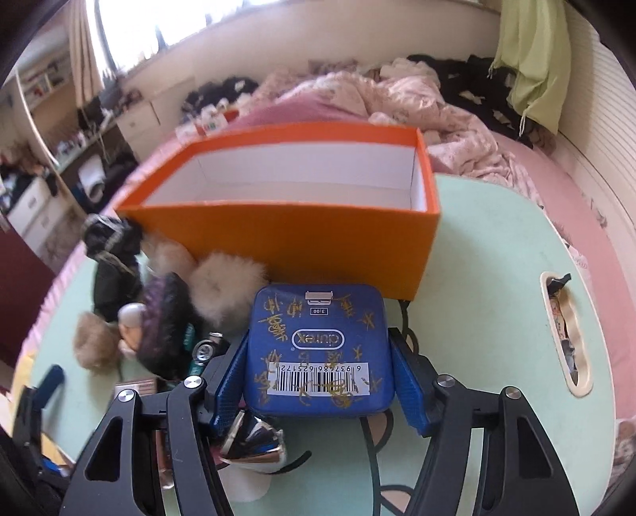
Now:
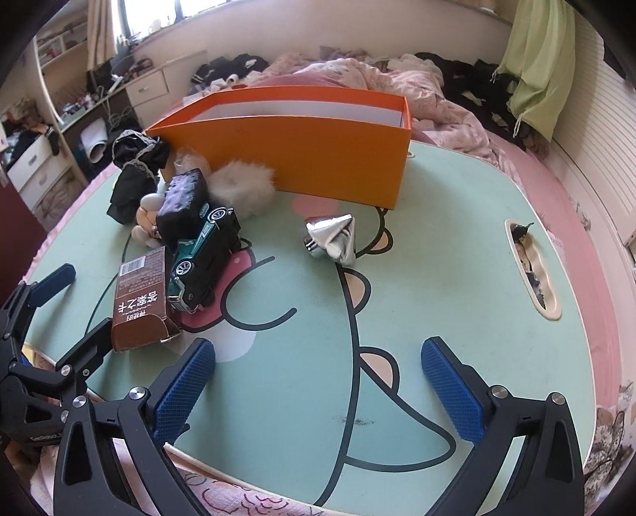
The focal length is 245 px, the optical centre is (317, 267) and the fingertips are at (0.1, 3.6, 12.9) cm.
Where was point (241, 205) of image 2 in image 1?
[231, 323]
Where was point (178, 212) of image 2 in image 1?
[157, 354]
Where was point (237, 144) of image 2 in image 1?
[216, 229]
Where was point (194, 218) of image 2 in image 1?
[178, 356]
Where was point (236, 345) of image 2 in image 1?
[251, 488]
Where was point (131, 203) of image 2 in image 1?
[111, 304]
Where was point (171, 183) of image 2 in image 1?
[146, 297]
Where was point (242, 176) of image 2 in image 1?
[226, 279]
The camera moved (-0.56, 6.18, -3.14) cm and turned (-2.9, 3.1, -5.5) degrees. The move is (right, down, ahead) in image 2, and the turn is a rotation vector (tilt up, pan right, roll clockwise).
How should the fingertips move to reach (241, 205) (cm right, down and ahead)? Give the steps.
Match in image 1: (231, 323)
Lens distortion: small
Without the rotation = (231, 323) rotated by (2.9, -3.1, 5.5) degrees = (212, 302)
Disparity in y = 302 − 205 = 97 px
Pixels from centre = 302 − 267 = 35 px
Depth = (focal length × move down − pixels from centre × move ahead) / disparity = (245 × 6.18 − 35 × (-3.14)) / 97 = (1514.1 − (-109.9)) / 97 = 1624 / 97 = 16.7 cm
Right of the camera ≈ -5.5 cm
Down from the camera ≈ -4.5 cm
From the fingertips = (right, down, depth) − fingertips = (-5.5, -4.5, 16.7) − (0.1, 3.6, 12.9) = (-5.6, -8.1, 3.8) cm
Would closing now pinch that exact spot? no
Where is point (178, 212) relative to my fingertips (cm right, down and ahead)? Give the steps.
Match in image 1: (157, 354)
Lens distortion: too large to triangulate
Depth by eye ≈ 12.5 cm
Right of the camera ≈ -8.2 cm
Down from the camera ≈ -3.3 cm
From the fingertips = (right, down, depth) − fingertips = (-8.2, -3.3, 12.5) − (0.1, 3.6, 12.9) = (-8.3, -6.9, -0.4) cm
Would closing now pinch that exact spot? no
